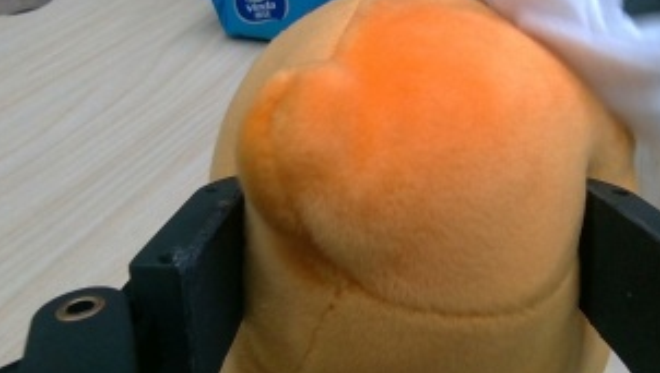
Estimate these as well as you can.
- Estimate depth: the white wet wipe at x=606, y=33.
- 8.3 cm or so.
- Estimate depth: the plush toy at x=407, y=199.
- 6.6 cm or so.
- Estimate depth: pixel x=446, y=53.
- 7.1 cm or so.
